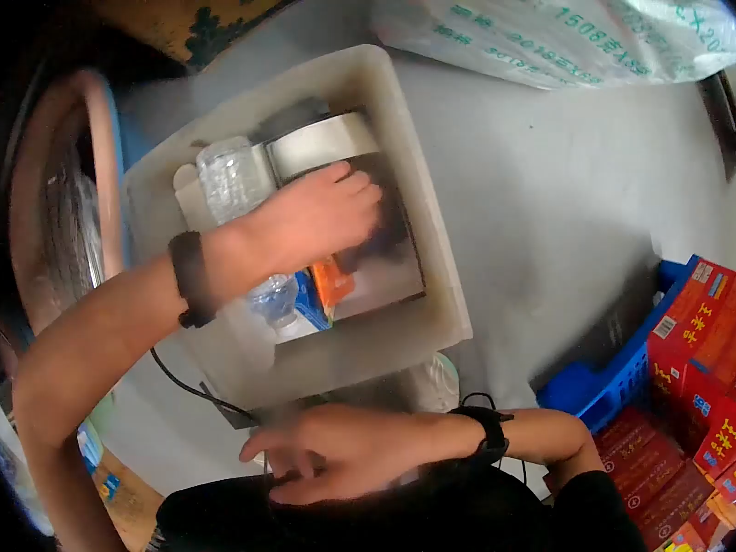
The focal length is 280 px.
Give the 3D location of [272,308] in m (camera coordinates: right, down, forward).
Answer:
(-0.101, 0.034, 0.287)

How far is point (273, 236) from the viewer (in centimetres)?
19.9

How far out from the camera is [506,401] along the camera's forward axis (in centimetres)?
53.6

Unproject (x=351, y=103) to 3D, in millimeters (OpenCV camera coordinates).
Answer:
(-19, -175, 251)

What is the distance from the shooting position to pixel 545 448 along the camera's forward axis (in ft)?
0.66

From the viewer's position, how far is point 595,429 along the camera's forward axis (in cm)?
38.8

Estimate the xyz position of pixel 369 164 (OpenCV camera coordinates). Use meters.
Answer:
(0.000, -0.140, 0.335)

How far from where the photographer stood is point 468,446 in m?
0.18

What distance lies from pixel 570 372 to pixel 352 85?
66.7cm

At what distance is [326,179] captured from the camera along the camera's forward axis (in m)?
0.23

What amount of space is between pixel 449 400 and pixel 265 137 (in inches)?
18.79

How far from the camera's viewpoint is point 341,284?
0.36 meters

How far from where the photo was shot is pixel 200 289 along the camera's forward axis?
0.554ft

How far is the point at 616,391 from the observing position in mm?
373

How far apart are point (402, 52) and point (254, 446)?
566mm
